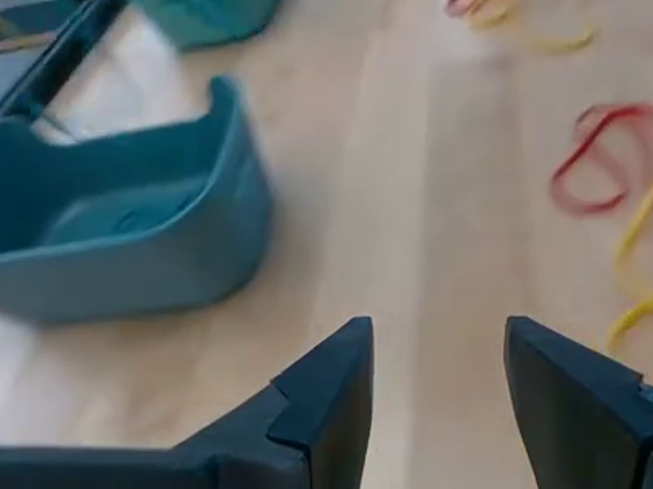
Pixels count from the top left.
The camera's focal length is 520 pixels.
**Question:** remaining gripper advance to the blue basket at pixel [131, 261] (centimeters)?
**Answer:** 9.0 cm.

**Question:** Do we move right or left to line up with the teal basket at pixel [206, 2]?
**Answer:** Confirmed: left.

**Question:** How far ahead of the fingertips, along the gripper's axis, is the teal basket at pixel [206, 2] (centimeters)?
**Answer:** That'd be 30.5 cm.

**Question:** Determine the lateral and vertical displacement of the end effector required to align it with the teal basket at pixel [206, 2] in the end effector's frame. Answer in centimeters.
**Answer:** Move the gripper 14.3 cm to the left and 10.0 cm up.

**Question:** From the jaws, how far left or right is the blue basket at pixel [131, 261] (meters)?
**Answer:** Looks like 0.112 m to the left.

